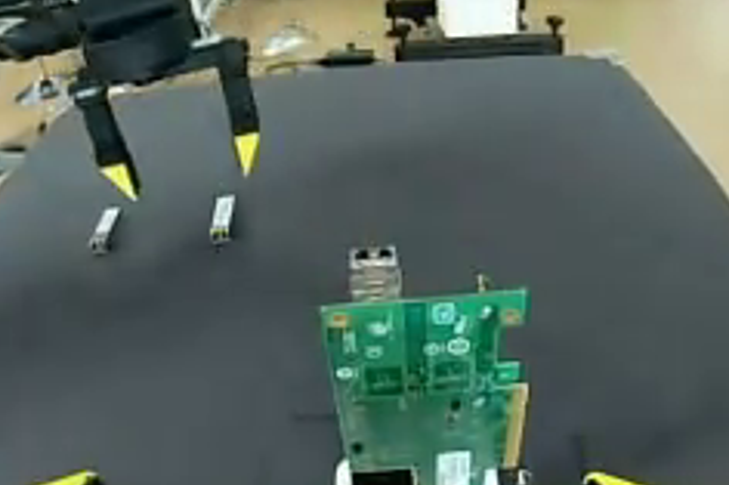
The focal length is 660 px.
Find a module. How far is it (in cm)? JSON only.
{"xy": [424, 387], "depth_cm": 22.0}
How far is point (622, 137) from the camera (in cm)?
55.6
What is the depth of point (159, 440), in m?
0.34
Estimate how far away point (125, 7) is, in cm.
37.2
